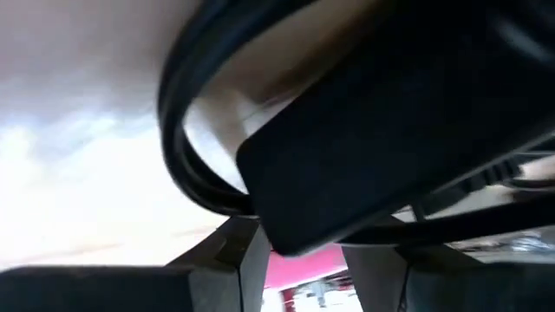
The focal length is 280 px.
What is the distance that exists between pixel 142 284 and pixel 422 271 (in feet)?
0.162

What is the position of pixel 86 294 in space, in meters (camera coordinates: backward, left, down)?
(-0.035, 0.024, 0.017)

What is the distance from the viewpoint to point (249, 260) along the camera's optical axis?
6.5 cm

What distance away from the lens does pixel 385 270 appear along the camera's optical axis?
0.224 ft

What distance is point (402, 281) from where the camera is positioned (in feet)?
0.200

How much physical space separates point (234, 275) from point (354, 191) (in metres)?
0.027

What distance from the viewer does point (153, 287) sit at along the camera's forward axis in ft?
0.114

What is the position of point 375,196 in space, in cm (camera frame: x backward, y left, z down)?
(-4.5, -1.5, 0.6)

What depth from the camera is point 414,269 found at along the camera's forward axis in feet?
0.185

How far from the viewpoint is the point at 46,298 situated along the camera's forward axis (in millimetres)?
35

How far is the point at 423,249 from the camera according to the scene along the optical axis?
0.062 metres

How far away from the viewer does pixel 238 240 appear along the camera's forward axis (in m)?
0.066

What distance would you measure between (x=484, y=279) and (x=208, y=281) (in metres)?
0.039

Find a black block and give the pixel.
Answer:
(391, 130)

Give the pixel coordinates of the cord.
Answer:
(232, 202)
